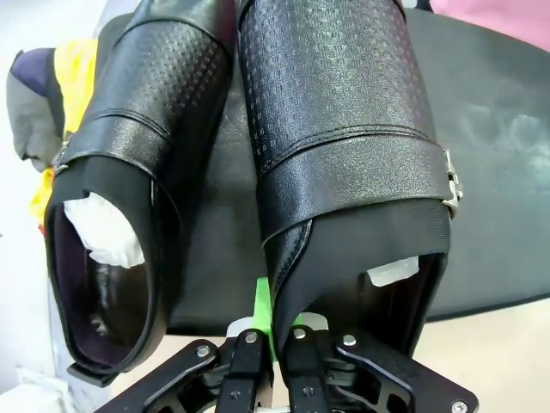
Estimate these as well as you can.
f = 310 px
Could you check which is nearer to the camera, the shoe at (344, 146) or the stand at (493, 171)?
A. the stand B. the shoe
B. the shoe
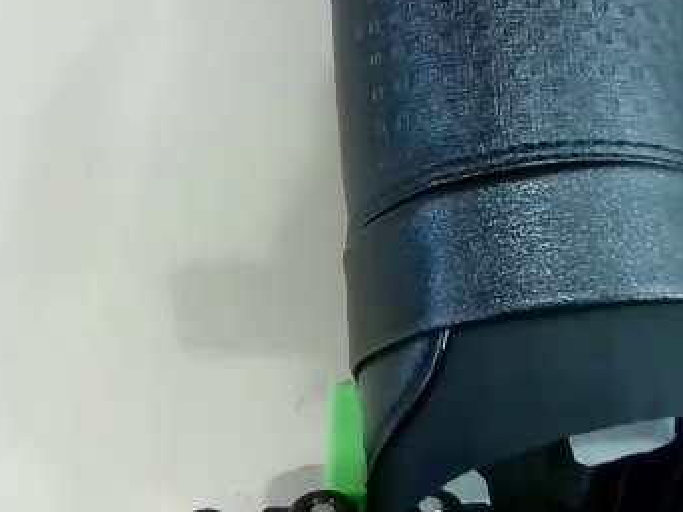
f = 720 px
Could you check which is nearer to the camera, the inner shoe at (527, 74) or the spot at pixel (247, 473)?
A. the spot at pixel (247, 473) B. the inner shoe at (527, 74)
B. the inner shoe at (527, 74)
